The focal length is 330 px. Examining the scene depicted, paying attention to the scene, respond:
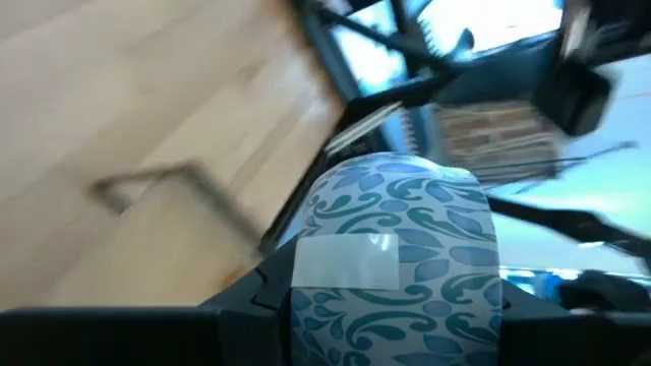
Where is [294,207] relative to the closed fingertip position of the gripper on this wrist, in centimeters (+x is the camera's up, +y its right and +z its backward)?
(-1.6, -6.6, -43.1)

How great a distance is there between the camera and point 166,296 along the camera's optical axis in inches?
8.63

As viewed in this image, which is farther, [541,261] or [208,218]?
[541,261]

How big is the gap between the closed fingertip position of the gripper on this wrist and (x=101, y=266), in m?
0.17

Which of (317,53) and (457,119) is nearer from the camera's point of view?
(317,53)

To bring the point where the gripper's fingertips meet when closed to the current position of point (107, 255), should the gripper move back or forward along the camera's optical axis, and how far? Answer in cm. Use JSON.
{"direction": "forward", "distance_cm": 8.4}

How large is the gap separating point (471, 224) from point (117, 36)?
409 millimetres

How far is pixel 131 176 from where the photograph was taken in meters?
0.34

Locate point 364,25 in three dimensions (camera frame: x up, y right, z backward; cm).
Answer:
(26.8, 6.0, -54.7)

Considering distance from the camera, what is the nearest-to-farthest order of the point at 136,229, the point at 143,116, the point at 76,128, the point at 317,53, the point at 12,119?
the point at 136,229 → the point at 12,119 → the point at 76,128 → the point at 143,116 → the point at 317,53

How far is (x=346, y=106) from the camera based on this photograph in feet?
2.21

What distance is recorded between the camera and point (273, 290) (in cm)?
6.4

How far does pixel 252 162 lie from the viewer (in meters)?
0.48

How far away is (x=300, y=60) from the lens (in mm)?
582

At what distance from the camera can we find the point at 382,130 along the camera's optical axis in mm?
741

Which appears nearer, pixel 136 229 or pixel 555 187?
pixel 136 229

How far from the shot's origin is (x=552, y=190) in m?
3.35

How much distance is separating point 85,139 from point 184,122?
10.7 cm

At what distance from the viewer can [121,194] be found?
0.34m

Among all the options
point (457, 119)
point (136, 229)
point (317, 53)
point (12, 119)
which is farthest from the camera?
point (457, 119)

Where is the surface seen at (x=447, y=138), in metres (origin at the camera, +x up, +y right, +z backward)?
(0.544, 1.356, -3.762)

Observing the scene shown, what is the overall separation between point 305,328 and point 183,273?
0.19 m

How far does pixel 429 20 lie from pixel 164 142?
79.1 cm

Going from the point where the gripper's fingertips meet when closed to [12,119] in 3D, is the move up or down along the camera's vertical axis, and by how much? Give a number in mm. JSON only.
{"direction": "up", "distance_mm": 75}

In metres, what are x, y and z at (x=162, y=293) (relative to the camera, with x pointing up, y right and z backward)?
(-0.071, -0.111, -0.218)

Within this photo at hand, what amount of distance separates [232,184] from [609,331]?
1.448 ft
